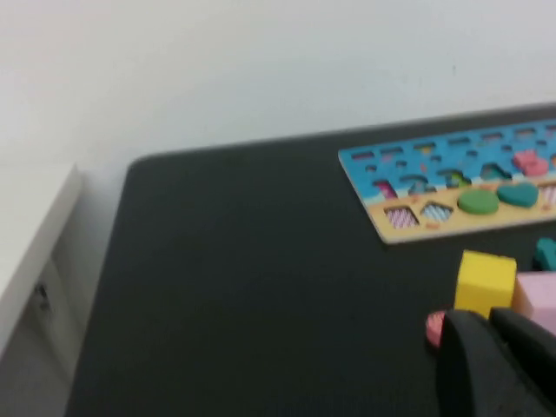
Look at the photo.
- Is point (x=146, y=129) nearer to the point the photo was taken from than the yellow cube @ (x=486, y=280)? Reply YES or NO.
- NO.
